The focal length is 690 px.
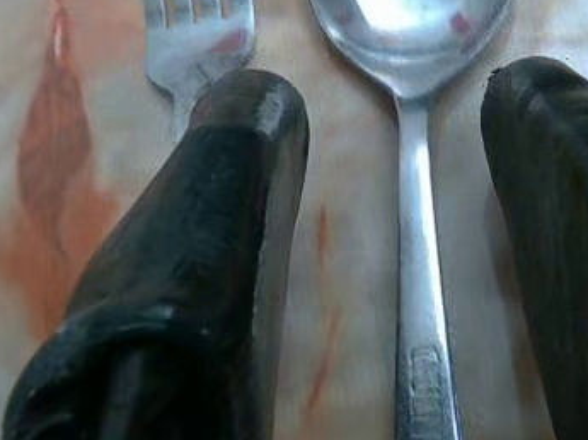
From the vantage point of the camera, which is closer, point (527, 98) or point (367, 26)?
point (527, 98)

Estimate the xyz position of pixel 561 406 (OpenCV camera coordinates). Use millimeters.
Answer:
(33, 23, 83)

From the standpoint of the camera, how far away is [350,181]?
0.367 feet

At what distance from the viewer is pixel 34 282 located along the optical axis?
123 millimetres

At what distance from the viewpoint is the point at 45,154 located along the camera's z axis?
0.14 m

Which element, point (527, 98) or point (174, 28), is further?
point (174, 28)

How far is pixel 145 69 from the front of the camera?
137 mm

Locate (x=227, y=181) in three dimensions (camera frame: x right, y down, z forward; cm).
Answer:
(-0.7, -0.4, 7.4)

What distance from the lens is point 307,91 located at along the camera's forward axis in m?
0.12

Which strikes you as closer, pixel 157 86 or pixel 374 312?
pixel 374 312

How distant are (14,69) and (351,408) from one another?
10.1 cm

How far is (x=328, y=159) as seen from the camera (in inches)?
4.54

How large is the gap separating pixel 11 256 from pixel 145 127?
0.03 metres

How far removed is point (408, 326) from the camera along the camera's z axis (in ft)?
0.31

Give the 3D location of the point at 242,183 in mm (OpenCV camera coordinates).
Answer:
(-6, -4, 77)

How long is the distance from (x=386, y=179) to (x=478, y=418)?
0.128ft

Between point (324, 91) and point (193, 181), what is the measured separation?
2.19 inches

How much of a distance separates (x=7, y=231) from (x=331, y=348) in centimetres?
6.5

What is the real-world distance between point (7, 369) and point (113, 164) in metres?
0.04

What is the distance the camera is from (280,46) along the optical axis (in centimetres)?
12.9

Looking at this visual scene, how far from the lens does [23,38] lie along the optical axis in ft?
0.50
